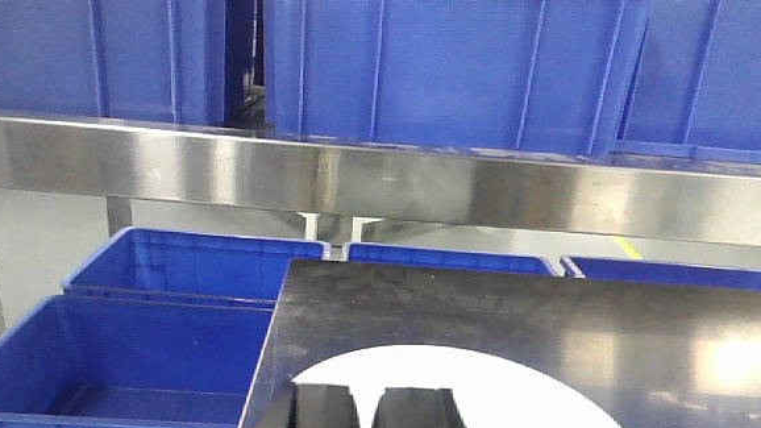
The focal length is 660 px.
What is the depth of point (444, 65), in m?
0.570
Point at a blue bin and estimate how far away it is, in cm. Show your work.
Position in the image: (532, 75)
Opposite edges: (266, 77), (631, 77)
Apparent size = 631 - 266 = 365 px
True size ≈ 31.7 cm
Depth = focal length × true size / apparent size = 660 × 31.7 / 365 = 57.3 cm
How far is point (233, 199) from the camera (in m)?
0.556
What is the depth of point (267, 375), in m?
0.398
